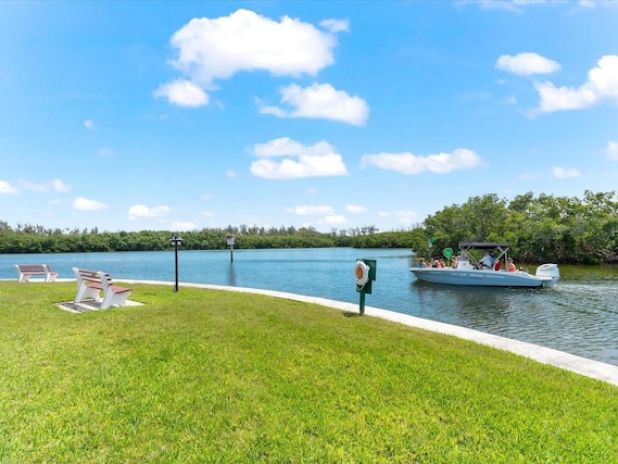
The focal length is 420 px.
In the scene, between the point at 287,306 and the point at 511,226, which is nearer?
the point at 287,306

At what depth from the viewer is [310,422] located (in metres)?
4.02

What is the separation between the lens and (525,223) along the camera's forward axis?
1927 inches

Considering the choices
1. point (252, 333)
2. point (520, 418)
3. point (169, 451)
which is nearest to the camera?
point (169, 451)

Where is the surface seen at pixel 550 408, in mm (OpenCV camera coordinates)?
(2619, 1913, 4515)

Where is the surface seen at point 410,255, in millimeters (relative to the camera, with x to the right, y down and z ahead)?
(16508, 3942, 67975)

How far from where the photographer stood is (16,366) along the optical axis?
535 centimetres

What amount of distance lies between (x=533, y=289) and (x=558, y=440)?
20.9 metres

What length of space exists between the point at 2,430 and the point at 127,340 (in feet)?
9.15

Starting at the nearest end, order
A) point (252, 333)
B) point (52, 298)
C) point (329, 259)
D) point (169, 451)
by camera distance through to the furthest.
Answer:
point (169, 451)
point (252, 333)
point (52, 298)
point (329, 259)

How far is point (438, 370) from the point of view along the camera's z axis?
18.4ft

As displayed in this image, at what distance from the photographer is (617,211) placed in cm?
5348

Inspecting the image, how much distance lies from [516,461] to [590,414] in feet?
5.05

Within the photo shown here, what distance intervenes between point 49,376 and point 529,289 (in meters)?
23.0

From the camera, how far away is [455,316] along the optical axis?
14.3m

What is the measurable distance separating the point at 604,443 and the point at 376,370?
2489 millimetres

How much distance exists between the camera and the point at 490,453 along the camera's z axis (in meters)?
3.56

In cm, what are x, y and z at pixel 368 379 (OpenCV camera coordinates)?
(74, 182, 513)

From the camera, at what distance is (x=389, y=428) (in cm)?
392

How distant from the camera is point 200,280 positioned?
28.6 meters

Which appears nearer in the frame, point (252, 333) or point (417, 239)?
point (252, 333)

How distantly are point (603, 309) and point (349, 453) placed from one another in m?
15.9

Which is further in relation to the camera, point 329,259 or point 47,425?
point 329,259
